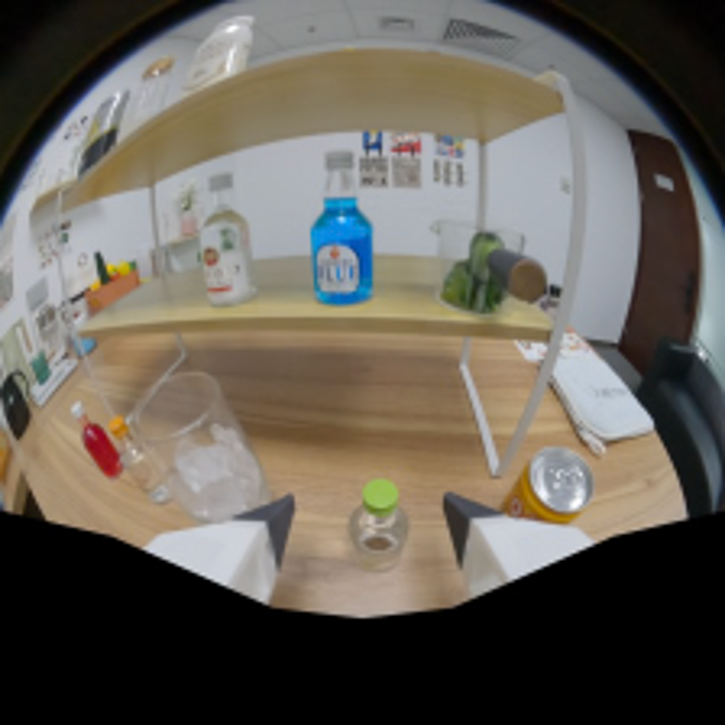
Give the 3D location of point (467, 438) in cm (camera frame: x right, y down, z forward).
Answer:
(11.3, 8.0, 28.4)

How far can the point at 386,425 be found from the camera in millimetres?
307

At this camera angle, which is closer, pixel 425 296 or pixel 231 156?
pixel 425 296

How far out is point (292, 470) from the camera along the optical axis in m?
0.254

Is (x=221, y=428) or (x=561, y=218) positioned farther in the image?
(x=561, y=218)

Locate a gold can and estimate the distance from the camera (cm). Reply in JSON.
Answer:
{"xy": [555, 483], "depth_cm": 12.7}

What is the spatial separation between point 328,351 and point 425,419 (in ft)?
0.665

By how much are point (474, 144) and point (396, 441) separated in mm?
2019

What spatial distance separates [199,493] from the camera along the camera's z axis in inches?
5.13

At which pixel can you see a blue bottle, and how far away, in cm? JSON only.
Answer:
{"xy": [338, 250], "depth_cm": 15.5}

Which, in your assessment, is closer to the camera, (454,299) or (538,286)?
(538,286)

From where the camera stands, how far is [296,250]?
1.874m

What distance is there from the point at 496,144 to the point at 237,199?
189.8cm

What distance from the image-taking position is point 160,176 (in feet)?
0.777

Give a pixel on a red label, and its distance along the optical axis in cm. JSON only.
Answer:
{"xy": [211, 257], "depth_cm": 16.3}

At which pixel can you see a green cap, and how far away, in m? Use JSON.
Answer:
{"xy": [380, 493], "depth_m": 0.124}

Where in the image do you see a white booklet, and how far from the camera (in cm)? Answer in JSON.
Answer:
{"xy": [597, 393], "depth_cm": 30.4}

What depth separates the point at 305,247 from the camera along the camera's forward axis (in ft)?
6.104

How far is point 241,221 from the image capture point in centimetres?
16.4

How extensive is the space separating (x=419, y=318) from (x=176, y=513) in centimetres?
27.2

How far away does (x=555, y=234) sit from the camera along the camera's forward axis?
1582mm

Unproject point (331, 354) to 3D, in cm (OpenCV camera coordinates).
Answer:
(-4.8, -1.6, 43.9)

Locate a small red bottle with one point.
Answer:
(101, 445)
